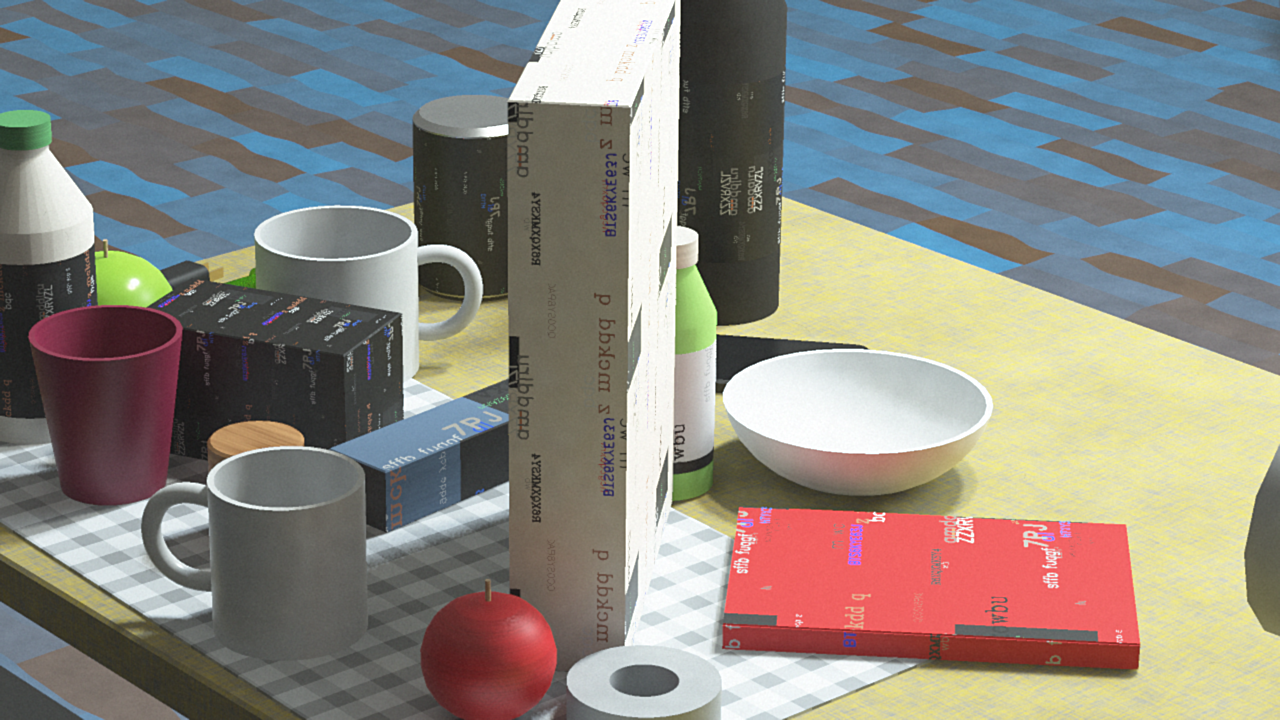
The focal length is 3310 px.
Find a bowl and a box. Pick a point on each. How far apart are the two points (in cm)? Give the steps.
Bowl: at (857, 418), depth ≈ 181.2 cm
Box: at (281, 365), depth ≈ 172.9 cm
Offset in the image plane ≈ 30.8 cm
Depth offset = 181.2 − 172.9 = 8.3 cm
Distance = √(offset in the image plane² + depth offset²) = √(30.8² + 8.3²) = 31.9 cm
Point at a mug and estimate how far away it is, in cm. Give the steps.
Position in the image: (276, 551)
Edges: (148, 556), (366, 551)
Size in the image = √((366 − 148)² + (556 − 551)²) = 218 px
Real size ≈ 11.0 cm
Depth = focal length × real size / size in the image = 3310 × 11.0 / 218 = 167.0 cm
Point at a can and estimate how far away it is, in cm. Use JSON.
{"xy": [462, 190], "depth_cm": 196.8}
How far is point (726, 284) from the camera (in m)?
1.957
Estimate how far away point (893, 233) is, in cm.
395.5
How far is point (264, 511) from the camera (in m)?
1.528
